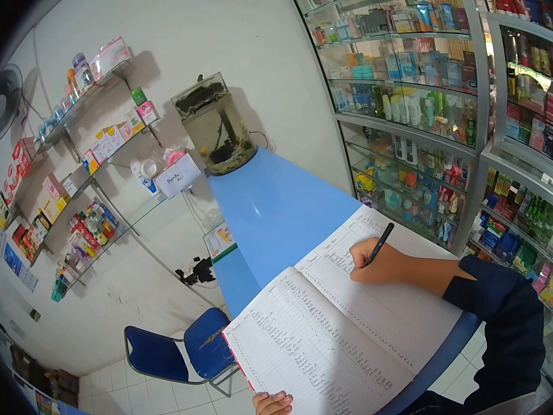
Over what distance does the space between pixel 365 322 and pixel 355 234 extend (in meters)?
0.183

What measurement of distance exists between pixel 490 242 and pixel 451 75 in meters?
0.829

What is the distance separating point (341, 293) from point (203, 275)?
4.526 ft

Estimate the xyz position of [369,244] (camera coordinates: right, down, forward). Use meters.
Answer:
(0.144, 0.058, 0.306)

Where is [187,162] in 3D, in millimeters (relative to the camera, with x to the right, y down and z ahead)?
(-378, -187, 827)

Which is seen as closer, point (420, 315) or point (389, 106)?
point (420, 315)

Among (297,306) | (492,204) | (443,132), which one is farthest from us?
(443,132)

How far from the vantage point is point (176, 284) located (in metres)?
1.391

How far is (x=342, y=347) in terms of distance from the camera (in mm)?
247

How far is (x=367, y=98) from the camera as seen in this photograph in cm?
108.5

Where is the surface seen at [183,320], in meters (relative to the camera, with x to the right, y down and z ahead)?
(-0.867, 1.014, 1.601)

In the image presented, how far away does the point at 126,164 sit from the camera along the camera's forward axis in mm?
897

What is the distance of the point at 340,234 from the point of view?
421mm

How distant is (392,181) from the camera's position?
4.536 feet

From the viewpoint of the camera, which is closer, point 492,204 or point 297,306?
point 297,306

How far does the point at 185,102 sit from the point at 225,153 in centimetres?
31.6

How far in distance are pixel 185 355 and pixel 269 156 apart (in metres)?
1.325

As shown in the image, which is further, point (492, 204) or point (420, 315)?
point (492, 204)

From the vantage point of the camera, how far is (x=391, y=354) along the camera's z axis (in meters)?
0.213

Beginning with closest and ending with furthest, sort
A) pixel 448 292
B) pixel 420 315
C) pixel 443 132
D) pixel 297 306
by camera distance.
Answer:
pixel 448 292
pixel 420 315
pixel 297 306
pixel 443 132

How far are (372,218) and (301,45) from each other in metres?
1.194

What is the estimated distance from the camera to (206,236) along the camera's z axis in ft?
3.909

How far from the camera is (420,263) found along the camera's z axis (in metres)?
0.247
